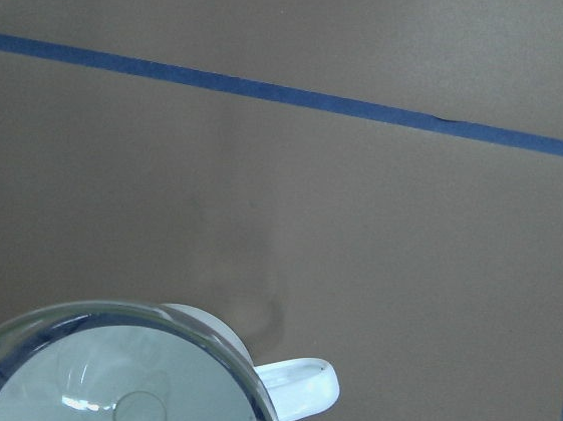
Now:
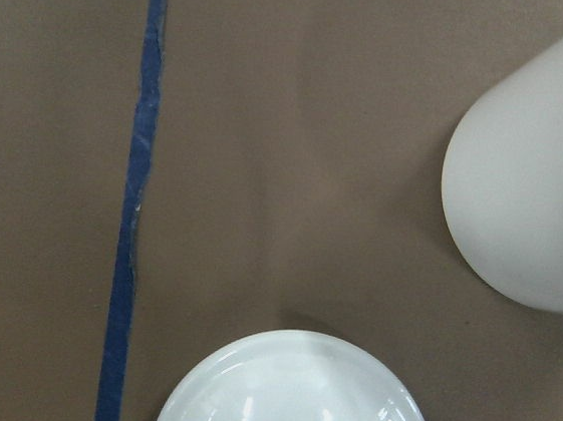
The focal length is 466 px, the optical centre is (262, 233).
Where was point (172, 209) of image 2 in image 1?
out of view
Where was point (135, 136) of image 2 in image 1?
out of view
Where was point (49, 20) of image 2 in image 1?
out of view
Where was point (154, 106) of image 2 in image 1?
out of view
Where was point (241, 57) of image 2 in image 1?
out of view
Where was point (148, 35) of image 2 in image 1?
out of view
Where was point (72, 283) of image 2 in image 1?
out of view
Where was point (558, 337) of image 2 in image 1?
out of view
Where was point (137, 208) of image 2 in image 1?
out of view
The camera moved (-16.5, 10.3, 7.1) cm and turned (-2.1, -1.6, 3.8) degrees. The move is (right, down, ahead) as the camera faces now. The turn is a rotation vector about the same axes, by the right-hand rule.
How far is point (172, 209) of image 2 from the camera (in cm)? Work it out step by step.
Match in image 1: out of view, so can't triangulate
Depth by eye ~ 19.1 cm
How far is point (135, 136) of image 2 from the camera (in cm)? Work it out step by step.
Match in image 1: out of view, so can't triangulate
Depth by eye ~ 19.2 cm
